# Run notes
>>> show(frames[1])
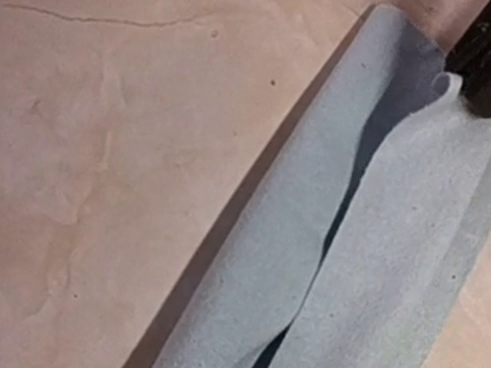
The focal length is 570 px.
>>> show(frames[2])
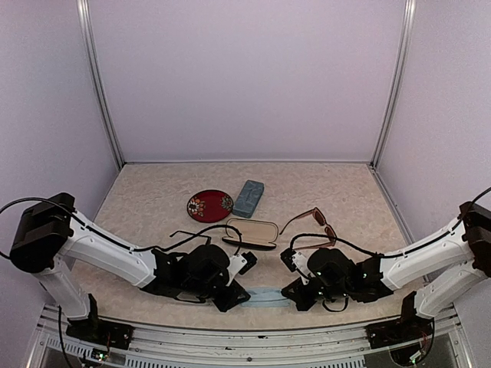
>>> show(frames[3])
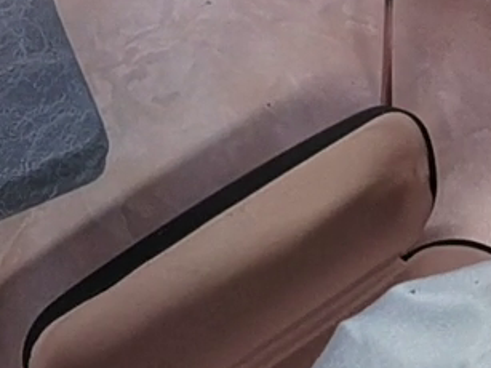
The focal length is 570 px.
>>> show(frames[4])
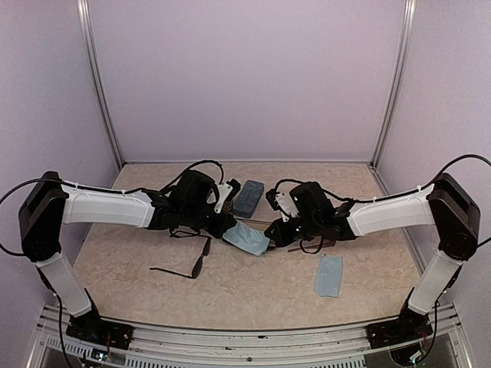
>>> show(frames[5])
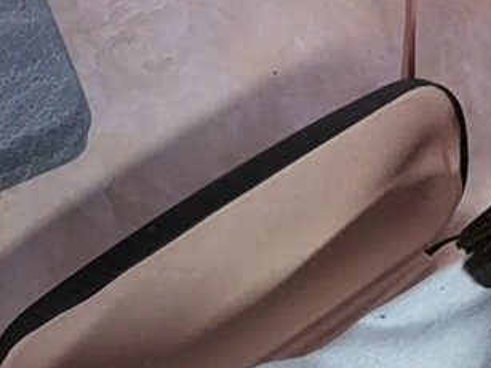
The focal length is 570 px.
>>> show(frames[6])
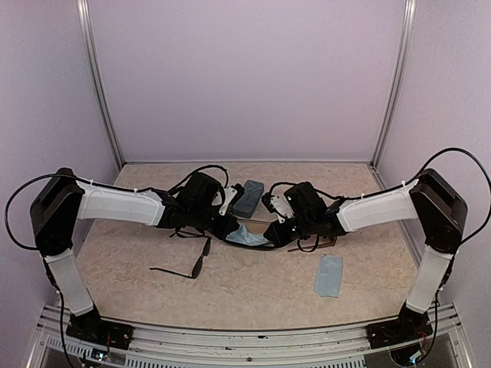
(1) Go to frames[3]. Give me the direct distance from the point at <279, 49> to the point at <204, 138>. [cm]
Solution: 6.0 cm.
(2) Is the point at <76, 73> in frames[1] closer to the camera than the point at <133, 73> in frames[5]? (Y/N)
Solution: Y.
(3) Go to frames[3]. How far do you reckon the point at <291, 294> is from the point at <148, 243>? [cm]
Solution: 6.2 cm.
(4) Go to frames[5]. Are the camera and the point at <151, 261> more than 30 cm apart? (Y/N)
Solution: N.
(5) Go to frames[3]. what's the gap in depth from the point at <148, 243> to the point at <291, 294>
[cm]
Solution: 3.7 cm.
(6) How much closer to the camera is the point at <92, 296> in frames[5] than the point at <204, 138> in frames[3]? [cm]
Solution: 10.8 cm.
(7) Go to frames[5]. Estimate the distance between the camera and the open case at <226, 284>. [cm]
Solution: 16.1 cm.
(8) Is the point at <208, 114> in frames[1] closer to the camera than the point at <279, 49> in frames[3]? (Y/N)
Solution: Y.
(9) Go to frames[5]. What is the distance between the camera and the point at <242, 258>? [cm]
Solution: 15.8 cm.
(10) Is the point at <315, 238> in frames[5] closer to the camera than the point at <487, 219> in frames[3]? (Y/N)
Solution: Y.
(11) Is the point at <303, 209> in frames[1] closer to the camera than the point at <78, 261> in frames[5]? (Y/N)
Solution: Y.
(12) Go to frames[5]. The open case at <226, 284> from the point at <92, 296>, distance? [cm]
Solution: 4.6 cm.
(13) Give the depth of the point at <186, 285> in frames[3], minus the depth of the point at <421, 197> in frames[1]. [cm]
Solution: 5.0 cm.
